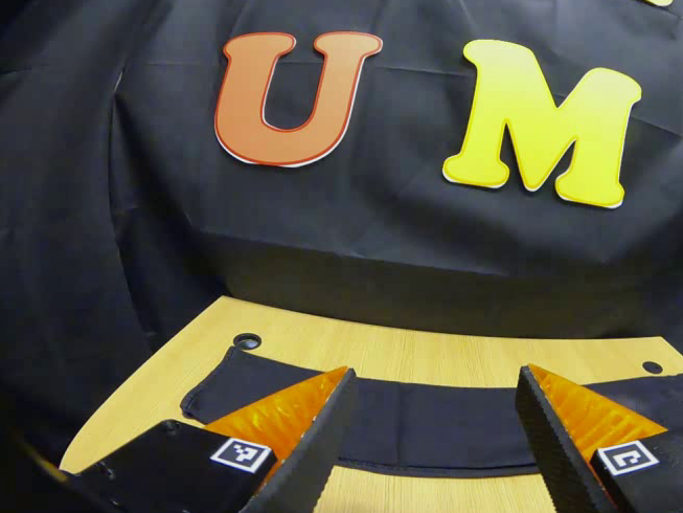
Prompt: Please tell me the depth of point (247,267) as seen from the camera. Give it in centimetres. Round it.
Response: ~67 centimetres

Prompt: Is the distance from the camera to point (431,365) greater than the distance to point (517,161)?
Response: yes

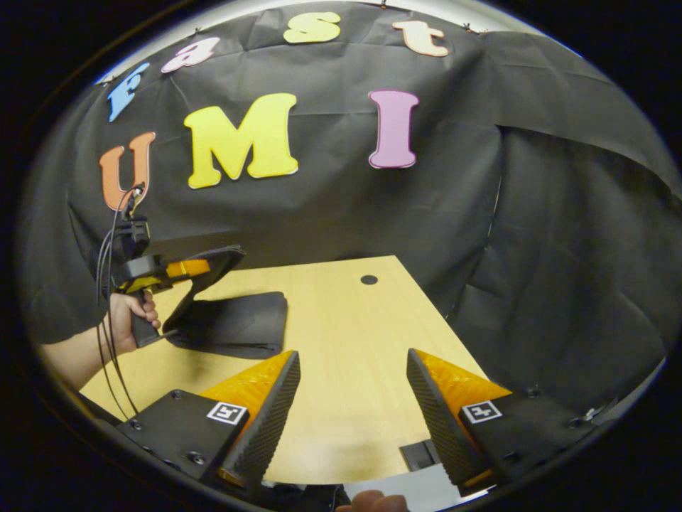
Prompt: Please tell me the depth of the table at (352,320) as seen from the camera. Give it in centimetres. Round it.
Response: ~48 centimetres

Prompt: Is the distance from the camera to point (352,192) greater than the distance to point (255,394)?
Response: yes

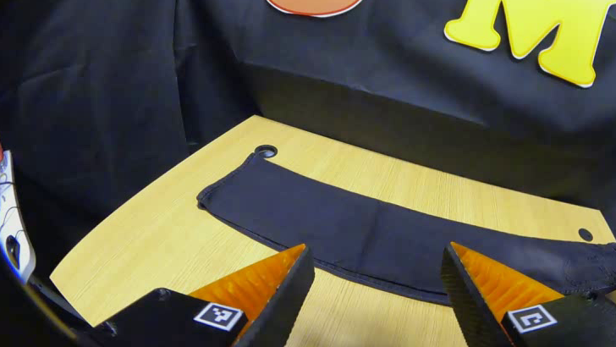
Prompt: Please tell me the depth of point (325,29) as seen from the camera. Give it in centimetres. Round it.
Response: ~49 centimetres

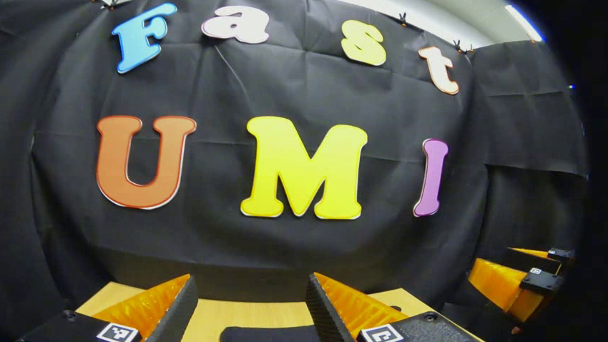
Prompt: Please tell me the depth of point (362,270) as seen from the camera. Give it in centimetres. Round it.
Response: ~64 centimetres

